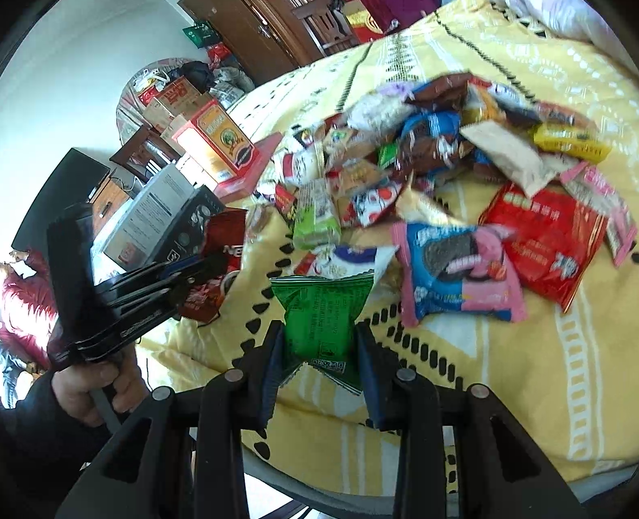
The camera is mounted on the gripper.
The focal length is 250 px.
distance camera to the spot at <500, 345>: 103 mm.
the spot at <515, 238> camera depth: 118 mm.
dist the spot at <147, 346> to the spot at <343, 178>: 337 mm.
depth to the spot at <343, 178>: 215 mm.
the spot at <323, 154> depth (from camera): 281 mm.
